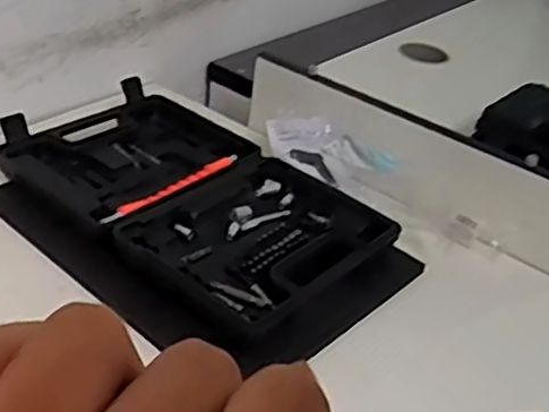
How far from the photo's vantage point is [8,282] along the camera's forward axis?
24.06 inches

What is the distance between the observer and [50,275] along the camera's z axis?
0.61 metres

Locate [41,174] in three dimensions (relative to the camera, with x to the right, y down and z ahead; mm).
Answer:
(-213, -28, 664)

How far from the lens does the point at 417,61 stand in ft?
3.72

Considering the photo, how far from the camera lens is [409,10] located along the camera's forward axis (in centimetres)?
151.6

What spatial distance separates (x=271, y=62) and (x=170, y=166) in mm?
174

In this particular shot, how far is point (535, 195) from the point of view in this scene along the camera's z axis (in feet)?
2.17

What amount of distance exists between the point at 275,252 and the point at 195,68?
1.561 feet

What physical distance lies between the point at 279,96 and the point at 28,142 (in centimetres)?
26.7

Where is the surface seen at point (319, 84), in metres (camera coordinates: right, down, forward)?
(0.049, -0.131, 0.777)

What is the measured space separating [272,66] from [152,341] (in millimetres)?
371

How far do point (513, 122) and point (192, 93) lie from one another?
0.44m

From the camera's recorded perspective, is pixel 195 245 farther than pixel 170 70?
No

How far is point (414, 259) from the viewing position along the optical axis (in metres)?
0.68

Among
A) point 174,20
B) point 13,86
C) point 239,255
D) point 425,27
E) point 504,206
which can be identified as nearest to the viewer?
point 239,255

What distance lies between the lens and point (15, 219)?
0.65 meters

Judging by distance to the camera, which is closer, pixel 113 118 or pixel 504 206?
pixel 504 206

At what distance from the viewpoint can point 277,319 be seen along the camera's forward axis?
55.2 cm

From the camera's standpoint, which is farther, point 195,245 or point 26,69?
point 26,69

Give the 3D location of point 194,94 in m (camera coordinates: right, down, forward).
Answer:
(-0.113, -0.156, 1.015)

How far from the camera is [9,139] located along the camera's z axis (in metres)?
0.70

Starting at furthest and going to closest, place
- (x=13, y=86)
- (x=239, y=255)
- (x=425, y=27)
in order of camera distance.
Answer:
(x=425, y=27) → (x=13, y=86) → (x=239, y=255)

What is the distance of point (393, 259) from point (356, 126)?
0.17m
